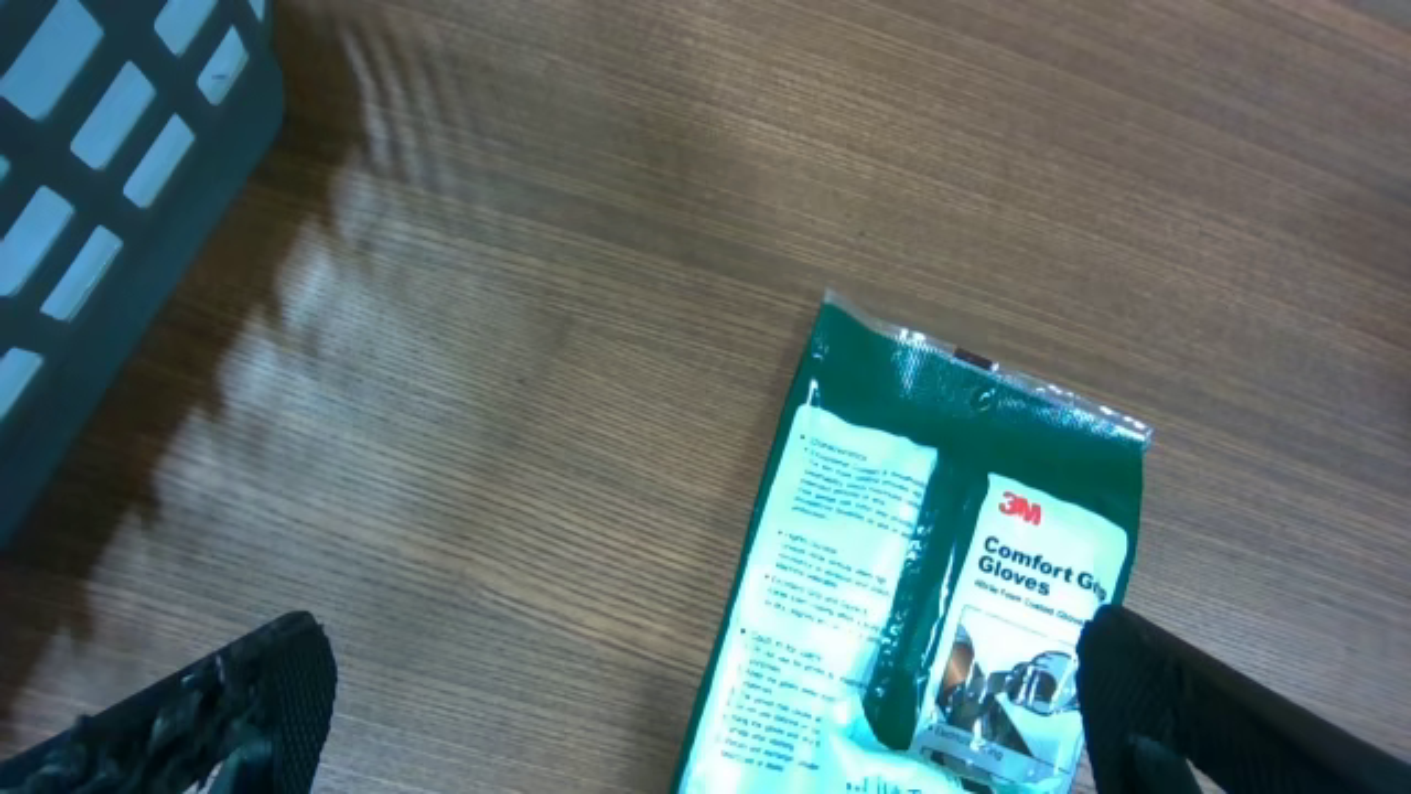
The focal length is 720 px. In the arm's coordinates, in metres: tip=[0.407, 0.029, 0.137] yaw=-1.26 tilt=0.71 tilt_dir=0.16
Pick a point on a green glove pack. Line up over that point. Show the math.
Green glove pack: at (938, 559)
Going straight down, the gripper lands at: (647, 605)
Error right in the image ≈ 0.096 m
Error up in the image ≈ 0.017 m
Image right, in the arm's axes = (cos(yaw), sin(yaw)) = (cos(-1.26), sin(-1.26)) = (0.306, -0.952)
Image up, in the arm's axes = (-sin(yaw), cos(yaw)) = (0.952, 0.306)
Move = error right · image right + error up · image up = 0.096 · (0.306, -0.952) + 0.017 · (0.952, 0.306) = (0.046, -0.086) m
Goal = tip + move = (0.407, 0.029) + (0.046, -0.086) = (0.453, -0.057) m
Distance to move = √(0.046² + (-0.086)²) = 0.098 m
Lined up before the move (within 0.02 m)? 0.098 ≥ 0.02, so no
